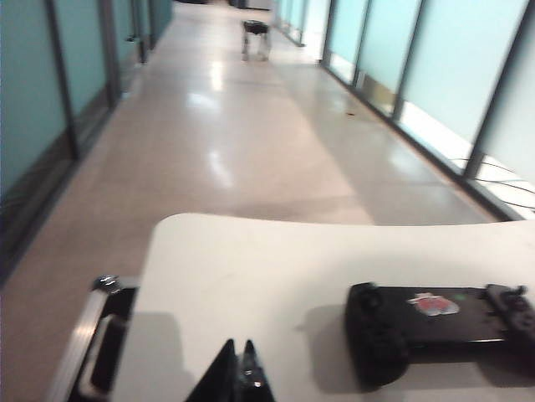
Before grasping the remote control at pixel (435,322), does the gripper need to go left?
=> no
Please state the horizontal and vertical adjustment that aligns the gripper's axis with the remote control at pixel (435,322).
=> Go 6.9 in to the right and 8.9 in down.
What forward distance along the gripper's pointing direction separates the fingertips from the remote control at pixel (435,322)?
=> Around 9.0 in to go.
